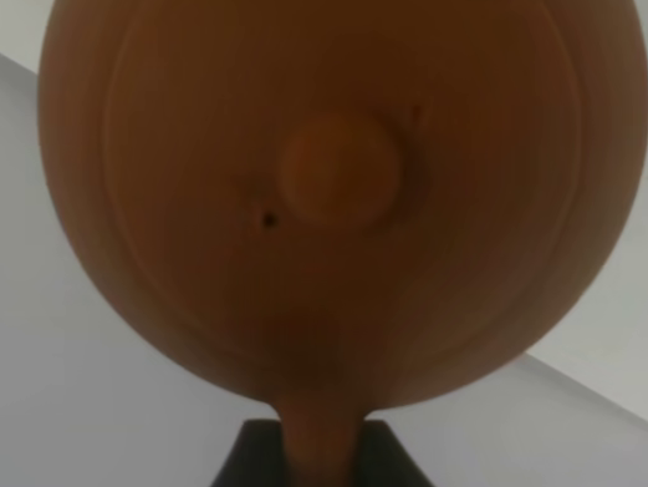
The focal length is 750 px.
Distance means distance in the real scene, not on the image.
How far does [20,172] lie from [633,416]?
258 millimetres

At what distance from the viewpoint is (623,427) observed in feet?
1.046

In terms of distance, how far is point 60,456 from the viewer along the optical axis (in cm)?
30.3

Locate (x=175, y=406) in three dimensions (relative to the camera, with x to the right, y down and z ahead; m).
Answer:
(-0.060, 0.066, 0.306)

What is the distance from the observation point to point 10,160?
26.1cm

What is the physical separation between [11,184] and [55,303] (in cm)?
4.8

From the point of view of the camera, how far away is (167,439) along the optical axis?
12.09 inches

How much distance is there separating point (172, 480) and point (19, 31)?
0.182m

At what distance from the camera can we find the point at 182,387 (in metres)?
0.304

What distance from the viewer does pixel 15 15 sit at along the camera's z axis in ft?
0.746

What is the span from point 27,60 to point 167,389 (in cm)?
13.7

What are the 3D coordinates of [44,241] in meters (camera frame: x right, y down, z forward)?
(-0.102, -0.001, 0.275)

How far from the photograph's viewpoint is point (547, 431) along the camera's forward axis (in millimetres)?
315

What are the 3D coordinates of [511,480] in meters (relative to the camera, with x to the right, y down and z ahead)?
(0.078, 0.098, 0.320)

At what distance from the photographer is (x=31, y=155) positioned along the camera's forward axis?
0.262 m

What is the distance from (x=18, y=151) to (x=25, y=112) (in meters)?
0.015

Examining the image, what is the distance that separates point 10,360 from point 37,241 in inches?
1.97

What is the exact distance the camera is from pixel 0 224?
27.1 cm
